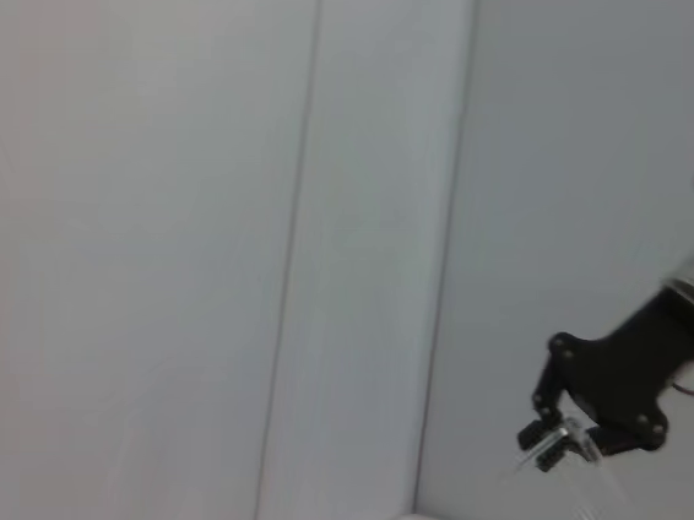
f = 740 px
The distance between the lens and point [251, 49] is 0.571 m.
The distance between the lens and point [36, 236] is 0.415 m.
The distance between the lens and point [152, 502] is 0.527 m.
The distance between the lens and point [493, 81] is 0.950 m.
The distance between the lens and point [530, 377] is 0.912 m.
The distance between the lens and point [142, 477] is 0.515 m.
